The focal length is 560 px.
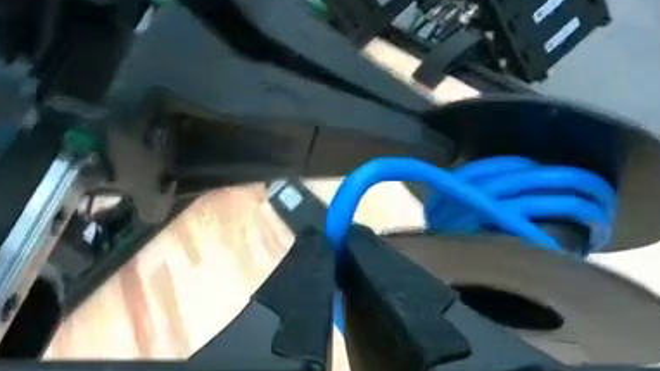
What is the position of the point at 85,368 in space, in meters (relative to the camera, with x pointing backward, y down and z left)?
(-0.036, 0.012, 0.016)

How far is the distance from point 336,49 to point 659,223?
0.08 m

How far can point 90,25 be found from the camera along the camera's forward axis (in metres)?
0.12

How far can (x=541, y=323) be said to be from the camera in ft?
0.43

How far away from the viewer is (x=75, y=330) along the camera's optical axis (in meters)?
0.51

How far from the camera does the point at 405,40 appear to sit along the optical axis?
1.667ft

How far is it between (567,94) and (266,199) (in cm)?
108.3

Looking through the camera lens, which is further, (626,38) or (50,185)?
(626,38)

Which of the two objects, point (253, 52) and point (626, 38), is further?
point (626, 38)

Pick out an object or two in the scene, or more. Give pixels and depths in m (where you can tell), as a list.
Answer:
- blue cords (505, 195)
- wooden table (178, 273): 0.483 m

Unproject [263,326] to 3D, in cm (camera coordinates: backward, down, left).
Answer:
(-6.7, 1.7, 0.8)

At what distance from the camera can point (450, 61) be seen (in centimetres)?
44.5

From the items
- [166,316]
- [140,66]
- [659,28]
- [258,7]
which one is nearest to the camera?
[140,66]

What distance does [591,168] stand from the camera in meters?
0.13

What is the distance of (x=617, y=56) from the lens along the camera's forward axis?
1.34m

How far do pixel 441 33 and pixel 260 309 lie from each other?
1.566 feet

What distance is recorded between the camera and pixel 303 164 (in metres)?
0.14

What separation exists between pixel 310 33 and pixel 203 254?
37.3 cm
